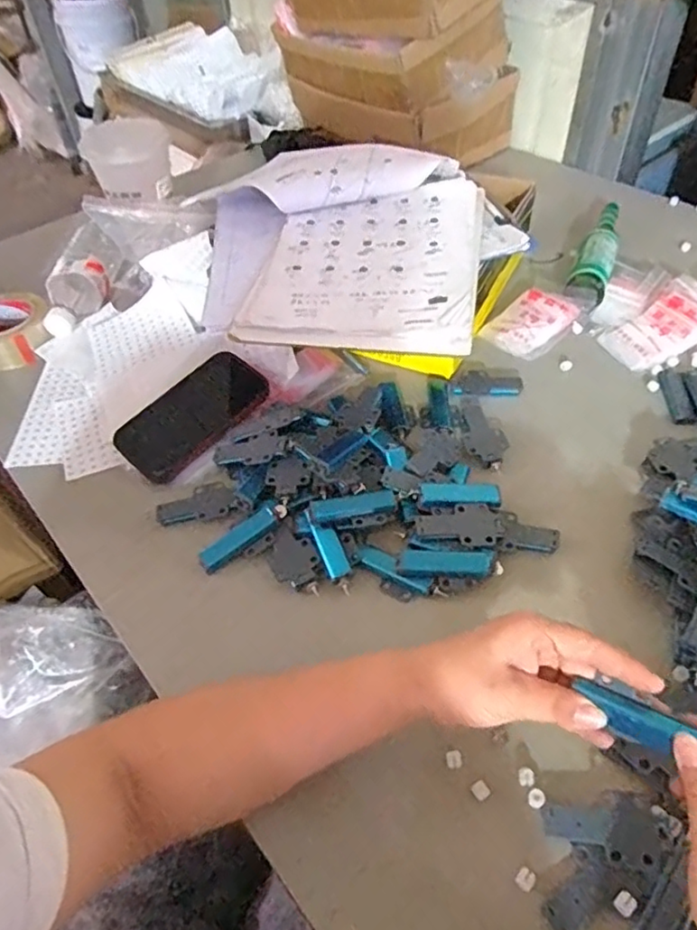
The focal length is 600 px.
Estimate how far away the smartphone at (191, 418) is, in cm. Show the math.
Opposite edges: (132, 466), (250, 365)
True size parallel to the image plane ≈ 16.6 cm
Size in the image = sqrt((250 - 132)^2 + (466 - 365)^2) = 155 px
Distance = focal length * true size / size in the image = 600 * 16.6 / 155 = 64.3 cm
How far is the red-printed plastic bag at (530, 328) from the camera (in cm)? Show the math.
Opposite edges: (501, 351), (563, 294)
True size parallel to the image plane ≈ 10.2 cm
Size in the image = sqrt((563 - 501)^2 + (351 - 294)^2) = 84 px
Distance = focal length * true size / size in the image = 600 * 10.2 / 84 = 72.9 cm
